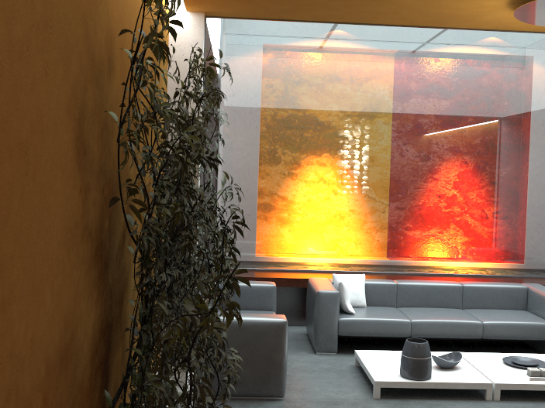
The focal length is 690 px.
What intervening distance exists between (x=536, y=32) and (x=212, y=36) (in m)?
2.82

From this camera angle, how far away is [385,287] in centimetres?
776

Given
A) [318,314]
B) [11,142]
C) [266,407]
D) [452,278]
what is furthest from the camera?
[452,278]

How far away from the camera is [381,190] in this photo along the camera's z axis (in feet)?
28.9

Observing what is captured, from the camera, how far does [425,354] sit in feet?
19.0

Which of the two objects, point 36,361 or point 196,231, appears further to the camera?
point 196,231

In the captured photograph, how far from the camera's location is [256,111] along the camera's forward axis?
8.68 meters

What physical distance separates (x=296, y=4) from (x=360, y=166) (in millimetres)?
4330

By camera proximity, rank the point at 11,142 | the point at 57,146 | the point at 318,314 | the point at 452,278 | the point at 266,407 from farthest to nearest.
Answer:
1. the point at 452,278
2. the point at 318,314
3. the point at 266,407
4. the point at 57,146
5. the point at 11,142

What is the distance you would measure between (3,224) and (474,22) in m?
4.24

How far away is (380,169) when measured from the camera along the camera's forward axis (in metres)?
8.80

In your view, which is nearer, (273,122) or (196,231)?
(196,231)

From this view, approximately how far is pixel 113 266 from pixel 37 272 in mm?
1174

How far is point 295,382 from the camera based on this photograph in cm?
612

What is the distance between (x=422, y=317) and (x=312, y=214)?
2154 mm

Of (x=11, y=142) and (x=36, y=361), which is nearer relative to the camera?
(x=11, y=142)

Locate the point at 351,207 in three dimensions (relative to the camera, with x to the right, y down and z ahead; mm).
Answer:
(1013, 39, 8801)

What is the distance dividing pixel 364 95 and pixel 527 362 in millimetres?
3873

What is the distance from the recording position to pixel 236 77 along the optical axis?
28.4 feet

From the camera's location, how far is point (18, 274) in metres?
1.72

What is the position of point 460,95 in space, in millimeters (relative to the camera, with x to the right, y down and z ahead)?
(2411, -1395, 8797)

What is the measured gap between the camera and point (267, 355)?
5.57m

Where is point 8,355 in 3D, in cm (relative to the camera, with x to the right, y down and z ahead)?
(-64, 37, 168)
